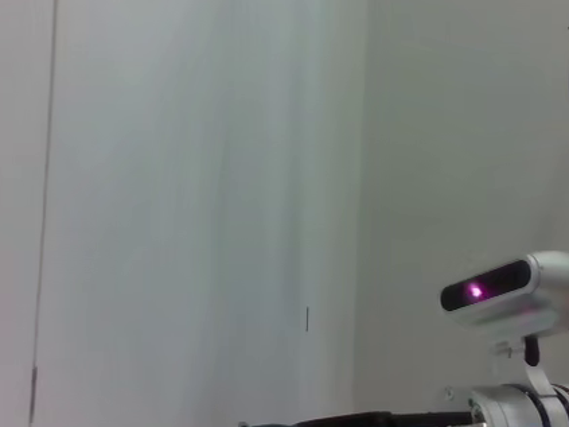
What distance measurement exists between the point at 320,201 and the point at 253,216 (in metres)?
0.32

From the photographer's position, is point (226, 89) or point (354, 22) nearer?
point (226, 89)

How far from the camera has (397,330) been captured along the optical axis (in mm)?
1706

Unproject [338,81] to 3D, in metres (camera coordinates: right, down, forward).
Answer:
(0.100, -0.246, 1.515)

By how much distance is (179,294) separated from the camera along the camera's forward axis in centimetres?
92.2

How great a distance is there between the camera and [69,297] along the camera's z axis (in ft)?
2.37

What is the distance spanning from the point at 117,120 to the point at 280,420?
2.112ft

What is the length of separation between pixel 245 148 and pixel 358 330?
29.23 inches

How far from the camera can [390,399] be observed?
1701 mm

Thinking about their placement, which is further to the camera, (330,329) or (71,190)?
(330,329)

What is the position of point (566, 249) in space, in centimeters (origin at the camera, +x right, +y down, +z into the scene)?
(56.6, 7.3, 163.8)

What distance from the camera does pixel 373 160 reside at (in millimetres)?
1743

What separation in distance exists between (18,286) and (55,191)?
0.09 m

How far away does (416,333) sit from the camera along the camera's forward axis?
5.564ft

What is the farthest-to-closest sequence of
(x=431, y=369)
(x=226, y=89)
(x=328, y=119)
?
(x=431, y=369)
(x=328, y=119)
(x=226, y=89)

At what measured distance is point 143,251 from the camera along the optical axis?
2.761 ft

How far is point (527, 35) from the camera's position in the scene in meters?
1.68

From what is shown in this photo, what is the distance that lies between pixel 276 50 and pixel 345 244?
517mm

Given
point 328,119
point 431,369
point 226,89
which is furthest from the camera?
point 431,369

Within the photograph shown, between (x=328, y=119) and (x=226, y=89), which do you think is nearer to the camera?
(x=226, y=89)

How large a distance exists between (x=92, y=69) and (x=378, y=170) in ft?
3.50

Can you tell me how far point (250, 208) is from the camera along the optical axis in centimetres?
111.7

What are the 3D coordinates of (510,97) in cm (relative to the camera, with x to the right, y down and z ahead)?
(46.7, -24.0, 168.0)
